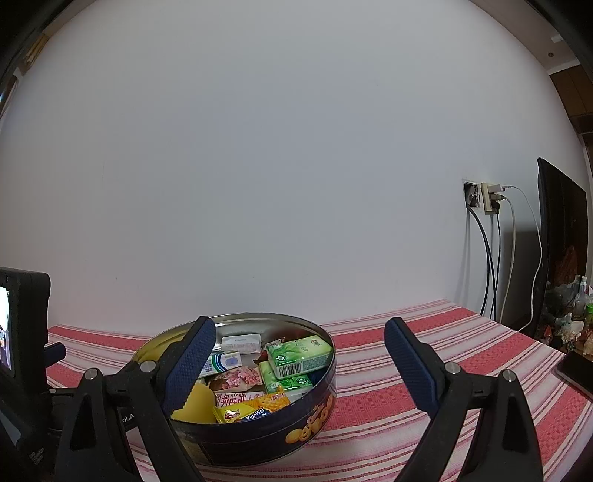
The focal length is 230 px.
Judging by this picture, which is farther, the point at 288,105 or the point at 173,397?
the point at 288,105

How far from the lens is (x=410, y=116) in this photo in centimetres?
37.5

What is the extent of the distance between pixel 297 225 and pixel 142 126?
0.376 meters

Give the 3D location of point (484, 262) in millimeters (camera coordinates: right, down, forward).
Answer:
(506, 34, 450)

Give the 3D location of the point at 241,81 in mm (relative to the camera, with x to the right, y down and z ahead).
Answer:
(-103, -322, 337)

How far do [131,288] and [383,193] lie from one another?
535mm

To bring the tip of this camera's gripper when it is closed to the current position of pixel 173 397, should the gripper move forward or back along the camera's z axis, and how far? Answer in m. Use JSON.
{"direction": "back", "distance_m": 0.058}

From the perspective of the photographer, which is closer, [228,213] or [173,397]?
[173,397]

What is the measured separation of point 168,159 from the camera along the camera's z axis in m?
0.348

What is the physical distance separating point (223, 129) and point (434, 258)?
0.496 metres

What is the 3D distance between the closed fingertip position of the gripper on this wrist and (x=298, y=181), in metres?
0.292

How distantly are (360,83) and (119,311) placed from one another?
0.704 meters

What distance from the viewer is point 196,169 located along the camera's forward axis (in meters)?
0.357

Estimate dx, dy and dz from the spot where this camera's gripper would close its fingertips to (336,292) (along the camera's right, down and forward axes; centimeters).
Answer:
(7.6, 4.4, 28.8)

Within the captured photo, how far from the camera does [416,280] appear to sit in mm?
430

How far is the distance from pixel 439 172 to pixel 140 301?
687mm

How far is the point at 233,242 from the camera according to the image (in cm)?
38.4

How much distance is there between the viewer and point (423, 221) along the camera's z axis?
0.411 metres

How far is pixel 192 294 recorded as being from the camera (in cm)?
38.9

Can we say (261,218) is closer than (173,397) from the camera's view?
No

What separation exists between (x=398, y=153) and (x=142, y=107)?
0.531 m

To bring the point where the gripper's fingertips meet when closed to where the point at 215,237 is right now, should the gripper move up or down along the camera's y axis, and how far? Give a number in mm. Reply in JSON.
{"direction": "up", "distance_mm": 57}

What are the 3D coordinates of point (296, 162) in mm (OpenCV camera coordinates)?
(3, -151, 372)

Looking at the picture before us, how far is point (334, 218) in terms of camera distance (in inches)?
15.49

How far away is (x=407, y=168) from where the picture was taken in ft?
1.282
